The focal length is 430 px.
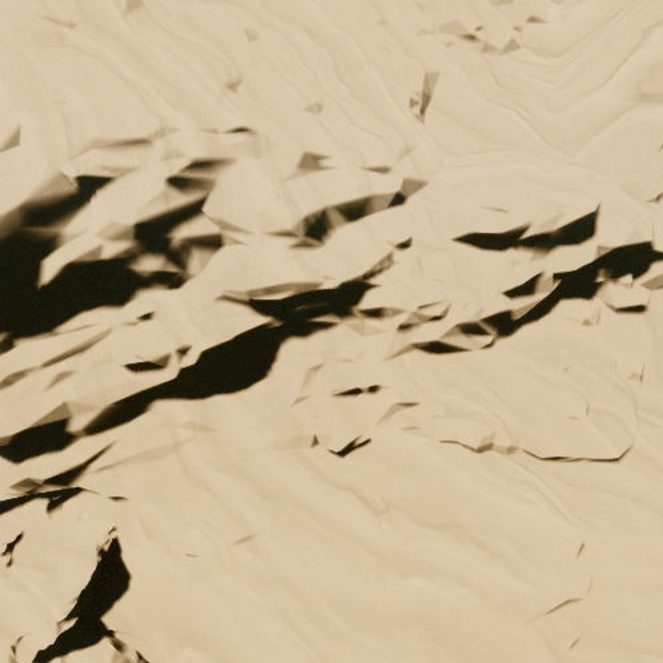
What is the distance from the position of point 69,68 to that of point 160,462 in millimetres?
10987

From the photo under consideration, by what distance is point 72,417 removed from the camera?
40.0ft

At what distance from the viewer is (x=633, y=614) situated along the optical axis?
10.7m

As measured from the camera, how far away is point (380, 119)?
1378 centimetres

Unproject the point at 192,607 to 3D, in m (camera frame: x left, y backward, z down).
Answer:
(3.93, -11.58, 7.76)

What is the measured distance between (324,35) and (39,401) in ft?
47.8

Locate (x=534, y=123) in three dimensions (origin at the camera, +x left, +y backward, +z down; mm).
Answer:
(-7071, -15560, -7301)

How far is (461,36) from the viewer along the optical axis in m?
16.5

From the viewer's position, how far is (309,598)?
38.0ft

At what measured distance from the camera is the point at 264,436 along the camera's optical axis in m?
13.5

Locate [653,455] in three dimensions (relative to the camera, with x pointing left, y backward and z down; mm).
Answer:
(-9429, -13032, 3687)

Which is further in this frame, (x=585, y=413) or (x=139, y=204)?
(x=585, y=413)

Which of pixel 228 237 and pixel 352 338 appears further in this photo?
pixel 352 338

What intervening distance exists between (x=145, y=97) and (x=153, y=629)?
47.5 ft

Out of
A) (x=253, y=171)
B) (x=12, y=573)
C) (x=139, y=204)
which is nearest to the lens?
(x=139, y=204)

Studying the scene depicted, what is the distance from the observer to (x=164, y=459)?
1315 centimetres

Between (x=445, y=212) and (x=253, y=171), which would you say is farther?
(x=445, y=212)

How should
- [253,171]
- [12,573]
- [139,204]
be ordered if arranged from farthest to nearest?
[12,573], [253,171], [139,204]

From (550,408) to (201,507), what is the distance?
11.1m

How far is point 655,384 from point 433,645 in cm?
1074

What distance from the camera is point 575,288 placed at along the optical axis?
14.4m

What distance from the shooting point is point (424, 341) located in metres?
13.6

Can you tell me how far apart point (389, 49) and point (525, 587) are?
17.2 m
